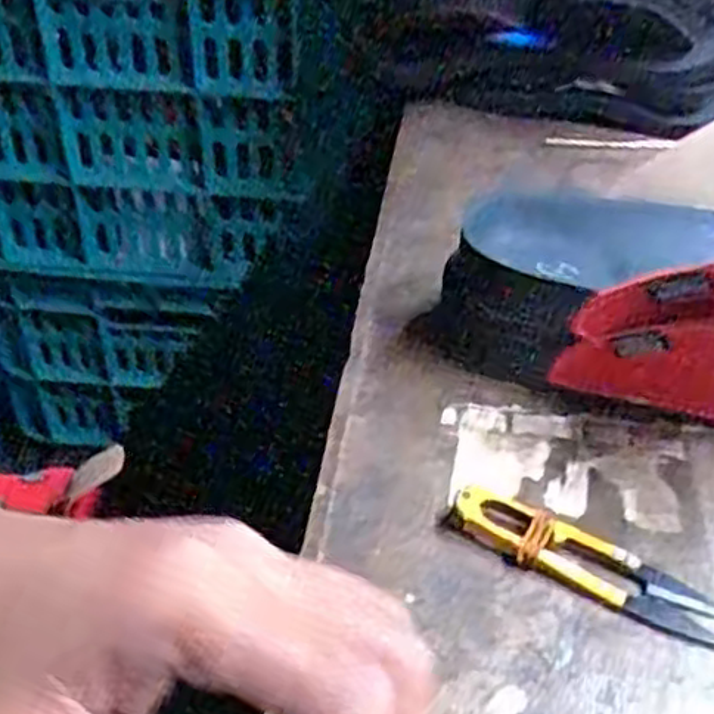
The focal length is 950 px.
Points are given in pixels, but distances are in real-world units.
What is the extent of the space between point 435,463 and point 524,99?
1.131 feet

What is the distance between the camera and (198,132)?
751 mm

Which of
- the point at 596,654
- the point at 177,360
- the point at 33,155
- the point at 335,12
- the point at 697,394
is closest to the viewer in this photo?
the point at 596,654

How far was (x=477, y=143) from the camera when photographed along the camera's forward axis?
603 mm

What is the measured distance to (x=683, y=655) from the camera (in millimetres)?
313

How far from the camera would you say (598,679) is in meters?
0.306

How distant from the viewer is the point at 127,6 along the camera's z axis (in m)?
0.681

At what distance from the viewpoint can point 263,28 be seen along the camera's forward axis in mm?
687

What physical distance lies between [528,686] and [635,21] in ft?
1.274

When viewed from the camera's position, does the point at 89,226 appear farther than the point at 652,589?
Yes

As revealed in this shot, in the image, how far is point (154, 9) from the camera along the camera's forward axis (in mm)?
681

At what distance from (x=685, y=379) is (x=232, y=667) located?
0.245 metres

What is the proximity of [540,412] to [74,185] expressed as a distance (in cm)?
51.2

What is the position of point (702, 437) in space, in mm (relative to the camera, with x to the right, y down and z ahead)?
(143, 33, 392)

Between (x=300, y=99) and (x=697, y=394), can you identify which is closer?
(x=697, y=394)

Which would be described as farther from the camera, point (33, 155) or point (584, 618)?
point (33, 155)

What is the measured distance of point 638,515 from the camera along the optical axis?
1.187 ft

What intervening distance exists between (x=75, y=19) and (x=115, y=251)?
0.199 metres

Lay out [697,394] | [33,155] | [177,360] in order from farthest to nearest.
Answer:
[177,360] > [33,155] > [697,394]

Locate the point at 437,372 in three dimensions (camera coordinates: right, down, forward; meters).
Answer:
(0.036, 0.007, 0.421)

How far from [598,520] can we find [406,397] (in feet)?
0.318

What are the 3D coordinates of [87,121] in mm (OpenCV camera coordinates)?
(-207, -181, 747)

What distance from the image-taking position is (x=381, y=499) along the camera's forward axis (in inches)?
14.26
